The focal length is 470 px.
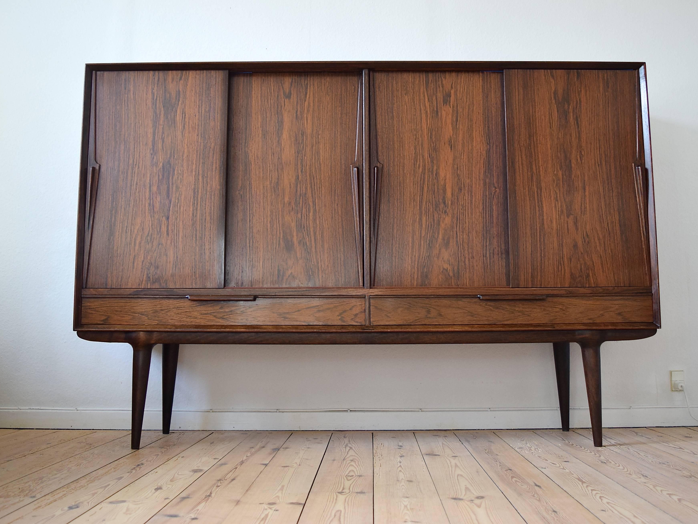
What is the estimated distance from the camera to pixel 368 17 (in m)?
2.11

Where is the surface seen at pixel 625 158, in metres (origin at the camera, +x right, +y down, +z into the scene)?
(0.96, -0.36, 1.59)

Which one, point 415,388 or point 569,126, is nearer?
point 569,126

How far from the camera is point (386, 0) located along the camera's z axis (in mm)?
2118

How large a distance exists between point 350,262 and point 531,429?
1080 millimetres

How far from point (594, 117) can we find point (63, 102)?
2209mm

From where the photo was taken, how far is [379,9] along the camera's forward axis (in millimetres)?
2113

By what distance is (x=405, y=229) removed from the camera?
1574 millimetres

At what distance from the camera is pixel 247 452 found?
1612 millimetres

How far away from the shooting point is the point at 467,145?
1.61 m

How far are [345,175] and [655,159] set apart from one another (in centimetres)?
143

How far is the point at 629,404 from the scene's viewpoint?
6.37 feet

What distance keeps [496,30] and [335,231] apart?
4.20 ft

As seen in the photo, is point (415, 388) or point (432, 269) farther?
point (415, 388)

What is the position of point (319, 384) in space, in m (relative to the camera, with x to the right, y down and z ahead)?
(-0.12, 0.52, 1.98)

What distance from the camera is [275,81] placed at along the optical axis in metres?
1.67

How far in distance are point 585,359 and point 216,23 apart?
81.9 inches

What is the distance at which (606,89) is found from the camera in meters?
1.61

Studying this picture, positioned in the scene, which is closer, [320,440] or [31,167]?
[320,440]

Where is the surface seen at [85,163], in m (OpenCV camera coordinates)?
(-0.90, -0.34, 1.65)

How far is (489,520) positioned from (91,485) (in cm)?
103
